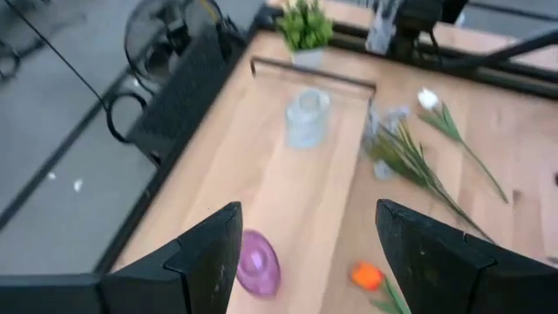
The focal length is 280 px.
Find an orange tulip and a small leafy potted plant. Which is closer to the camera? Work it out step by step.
Orange tulip: pixel (367, 276), depth ~ 44.2 cm
Small leafy potted plant: pixel (305, 25), depth ~ 56.9 cm
Comparison: 44.2 < 56.9
Answer: orange tulip
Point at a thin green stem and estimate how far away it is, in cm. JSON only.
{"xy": [494, 182], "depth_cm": 53.4}
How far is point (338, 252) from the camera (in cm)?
48.6
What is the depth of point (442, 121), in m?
0.596
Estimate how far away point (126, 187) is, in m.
1.449
